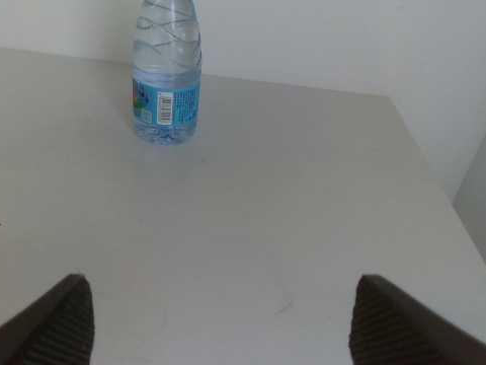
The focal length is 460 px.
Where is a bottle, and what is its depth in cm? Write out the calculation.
Pixel: (166, 74)
Edges: (133, 72), (200, 72)
Size in the image = 200 − 133 = 67 px
Actual size ≈ 6.2 cm
Depth = focal length × actual size / size in the image = 460 × 6.2 / 67 = 42.6 cm
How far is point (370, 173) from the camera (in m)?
0.44
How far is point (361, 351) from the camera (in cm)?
11.2
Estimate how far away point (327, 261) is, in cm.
33.4
